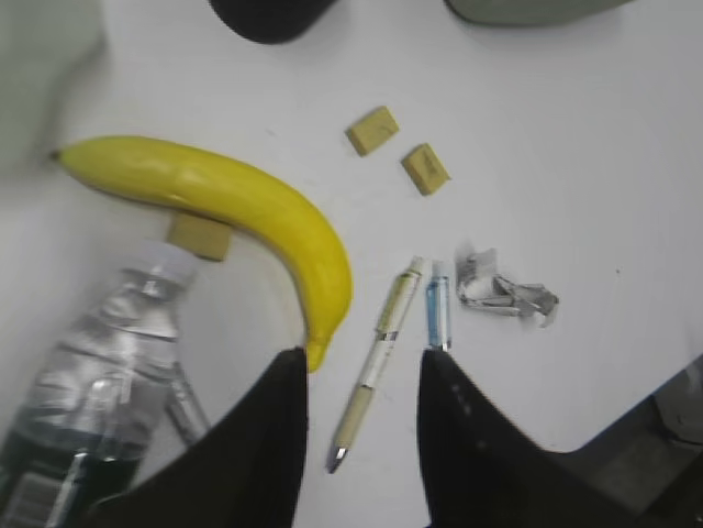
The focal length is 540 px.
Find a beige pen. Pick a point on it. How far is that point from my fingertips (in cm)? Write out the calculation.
Where the fingertips would meet: at (364, 402), depth ≈ 12.0 cm
Beige pen: at (374, 363), depth ≈ 35.2 cm
Ahead = object depth - fingertip depth = 35.2 - 12.0 = 23.2 cm
Right of the fingertips ≈ 1.2 cm
Down from the fingertips ≈ 4.3 cm
Distance = √(ahead² + right² + down²) = √(23.2² + 1.2² + 4.3²) = 23.6 cm
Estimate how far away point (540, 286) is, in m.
0.43
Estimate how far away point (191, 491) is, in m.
0.07
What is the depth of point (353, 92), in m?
0.36
